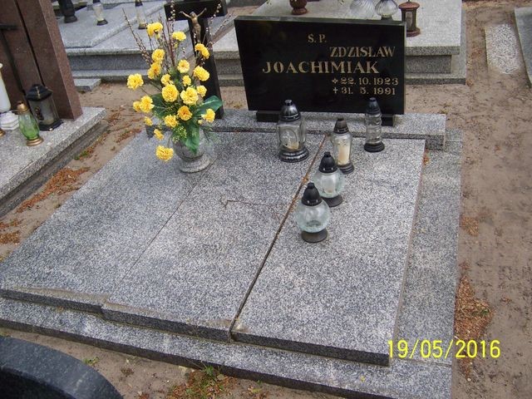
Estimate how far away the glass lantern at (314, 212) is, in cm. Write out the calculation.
Opposite edges: (312, 182), (312, 243)
Physical size ≈ 24.6 cm
Apparent size = 243 - 182 = 61 px
Focal length ≈ 510 px
Distance = focal length × physical size / apparent size = 510 × 24.6 / 61 = 205.7 cm
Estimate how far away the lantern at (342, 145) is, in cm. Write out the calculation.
Opposite edges: (340, 117), (344, 173)
Physical size ≈ 27.5 cm
Apparent size = √((344 - 340)² + (173 - 117)²) = 56 px
Distance = focal length × physical size / apparent size = 510 × 27.5 / 56 = 250.4 cm
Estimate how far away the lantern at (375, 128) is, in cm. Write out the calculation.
Opposite edges: (374, 97), (374, 152)
Physical size ≈ 28.2 cm
Apparent size = 152 - 97 = 55 px
Distance = focal length × physical size / apparent size = 510 × 28.2 / 55 = 261.5 cm
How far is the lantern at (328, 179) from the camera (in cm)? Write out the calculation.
Opposite edges: (320, 159), (341, 203)
Physical size ≈ 21.2 cm
Apparent size = √((341 - 320)² + (203 - 159)²) = 49 px
Distance = focal length × physical size / apparent size = 510 × 21.2 / 49 = 220.7 cm
